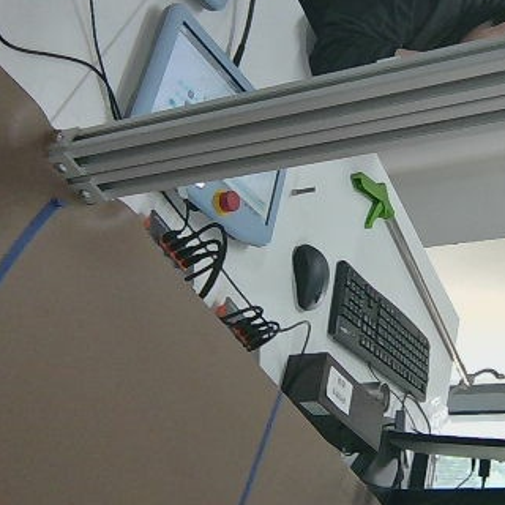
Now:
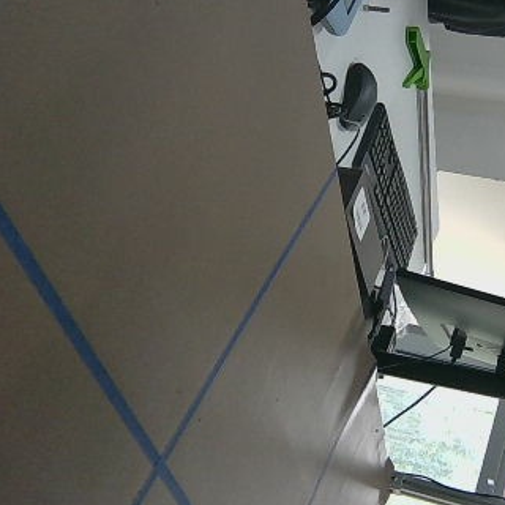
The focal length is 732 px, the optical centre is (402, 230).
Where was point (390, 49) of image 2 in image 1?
[336, 210]
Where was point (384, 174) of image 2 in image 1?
[367, 321]
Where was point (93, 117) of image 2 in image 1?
out of view
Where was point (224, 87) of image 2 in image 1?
[115, 419]
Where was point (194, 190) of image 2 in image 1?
out of view
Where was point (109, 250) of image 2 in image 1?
out of view
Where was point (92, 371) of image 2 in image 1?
out of view
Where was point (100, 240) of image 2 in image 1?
out of view
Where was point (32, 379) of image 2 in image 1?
out of view
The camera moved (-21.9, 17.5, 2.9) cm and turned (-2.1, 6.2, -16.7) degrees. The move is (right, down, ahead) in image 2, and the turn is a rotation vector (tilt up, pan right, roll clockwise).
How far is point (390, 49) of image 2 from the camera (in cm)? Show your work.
Match in image 1: (336, 210)
Lens distortion: small
Corrected for the turn = (336, 210) rotated by (2.1, -6.2, 16.7) degrees = (269, 153)
Shift in x = 269 - 390 = -121 px
Pixels from centre = 269 - 402 = -133 px
Depth = (focal length * move right - pixels from centre * move ahead) / shift = (732 * (-21.9) - (-133) * 2.9) / (-121) = (-16030.8 - (-385.7)) / (-121) = -15645.1 / (-121) = 129.3 cm
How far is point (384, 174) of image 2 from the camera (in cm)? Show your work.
Match in image 1: (367, 321)
Lens distortion: small
Corrected for the turn = (367, 321) rotated by (2.1, -6.2, 16.7) degrees = (267, 270)
Shift in x = 267 - 384 = -117 px
Pixels from centre = 267 - 402 = -135 px
Depth = (focal length * move right - pixels from centre * move ahead) / shift = (732 * (-21.9) - (-135) * 2.9) / (-117) = (-16030.8 - (-391.5)) / (-117) = -15639.3 / (-117) = 133.7 cm
